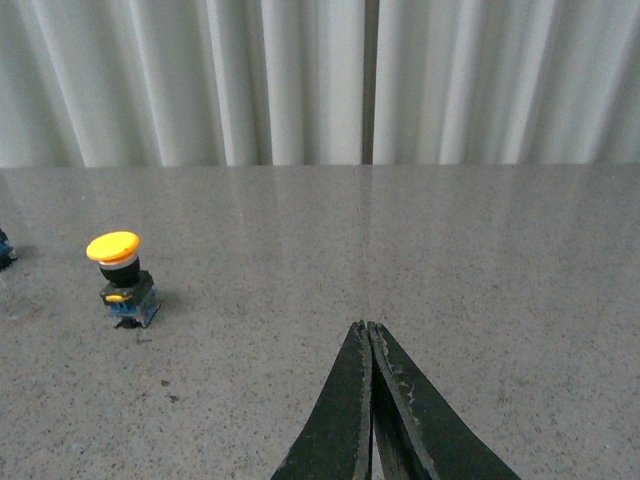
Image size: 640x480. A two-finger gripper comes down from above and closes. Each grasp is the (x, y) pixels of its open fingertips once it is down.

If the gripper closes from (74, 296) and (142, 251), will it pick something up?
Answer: Yes

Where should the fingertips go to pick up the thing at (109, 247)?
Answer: [[83, 287], [160, 265]]

